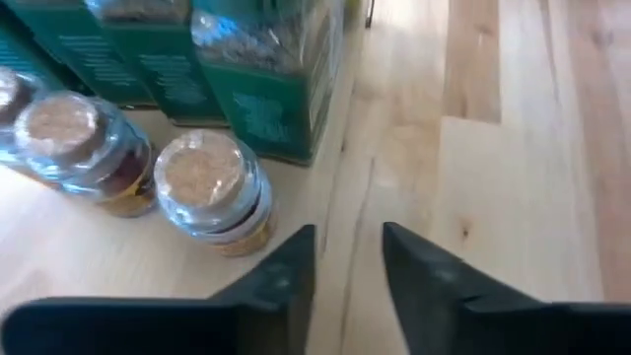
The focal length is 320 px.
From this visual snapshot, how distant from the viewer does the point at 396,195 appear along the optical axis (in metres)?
0.225

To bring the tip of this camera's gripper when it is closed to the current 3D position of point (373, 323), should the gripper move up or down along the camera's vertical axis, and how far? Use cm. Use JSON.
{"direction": "down", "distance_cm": 6.7}

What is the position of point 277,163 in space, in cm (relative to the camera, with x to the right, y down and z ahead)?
(-2.2, -1.0, 17.9)

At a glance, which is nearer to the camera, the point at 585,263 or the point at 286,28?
the point at 286,28

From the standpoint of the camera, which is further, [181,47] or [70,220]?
[70,220]

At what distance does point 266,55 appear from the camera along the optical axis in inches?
4.18

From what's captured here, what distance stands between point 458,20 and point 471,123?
4.37 inches

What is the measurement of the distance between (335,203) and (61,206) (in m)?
0.158

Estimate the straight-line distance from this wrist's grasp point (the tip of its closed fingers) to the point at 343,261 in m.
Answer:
0.103

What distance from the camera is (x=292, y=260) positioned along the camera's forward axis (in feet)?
0.243

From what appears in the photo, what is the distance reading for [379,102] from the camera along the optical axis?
258 millimetres

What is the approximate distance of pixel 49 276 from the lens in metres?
0.153

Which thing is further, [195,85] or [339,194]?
[339,194]

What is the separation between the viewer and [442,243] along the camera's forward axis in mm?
210

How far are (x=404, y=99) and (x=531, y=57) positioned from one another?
0.390 ft

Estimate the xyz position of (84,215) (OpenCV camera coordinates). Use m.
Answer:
(-0.123, 0.018, 0.166)

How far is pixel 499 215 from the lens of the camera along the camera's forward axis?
0.715 ft

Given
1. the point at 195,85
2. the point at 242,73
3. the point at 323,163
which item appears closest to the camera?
the point at 242,73

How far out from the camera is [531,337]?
41 millimetres

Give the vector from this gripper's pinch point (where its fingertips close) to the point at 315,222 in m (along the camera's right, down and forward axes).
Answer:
(-0.012, 0.003, 0.061)

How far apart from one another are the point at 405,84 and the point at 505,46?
9.8 centimetres

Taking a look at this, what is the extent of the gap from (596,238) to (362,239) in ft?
0.512

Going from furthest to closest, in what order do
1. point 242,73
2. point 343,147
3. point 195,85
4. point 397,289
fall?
point 343,147 > point 195,85 > point 242,73 > point 397,289

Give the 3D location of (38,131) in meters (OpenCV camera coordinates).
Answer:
(-0.107, -0.019, 0.121)

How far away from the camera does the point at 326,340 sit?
0.615ft

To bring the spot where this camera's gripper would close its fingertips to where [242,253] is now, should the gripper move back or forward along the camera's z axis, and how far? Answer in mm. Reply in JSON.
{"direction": "forward", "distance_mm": 44}

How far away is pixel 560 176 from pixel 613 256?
0.198 ft
